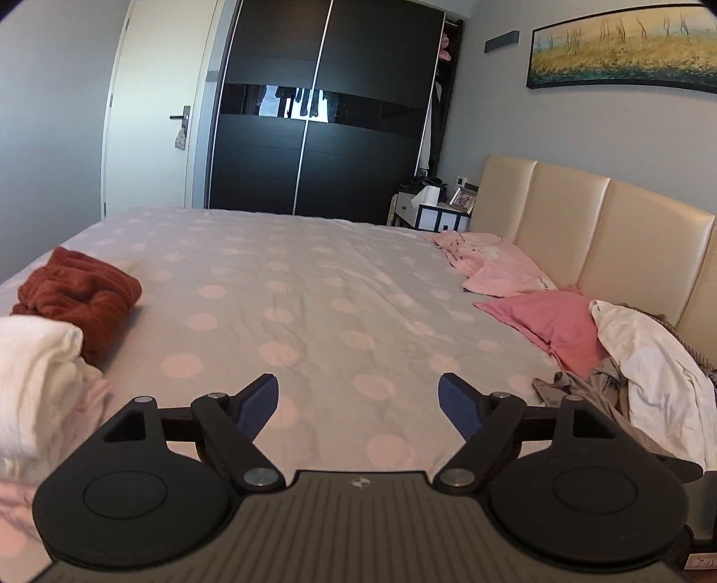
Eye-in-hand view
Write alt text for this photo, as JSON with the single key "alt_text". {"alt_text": "A bedroom seen over a black gripper, with a large bed under a polka-dot cover, a padded beige headboard, pillows and folded cloths, and a dark wardrobe at the back."}
How far into the scene is the black wardrobe near column 323, row 116, counting from the camera? About 2.29 m.
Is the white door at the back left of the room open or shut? The white door looks shut.
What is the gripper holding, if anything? Nothing
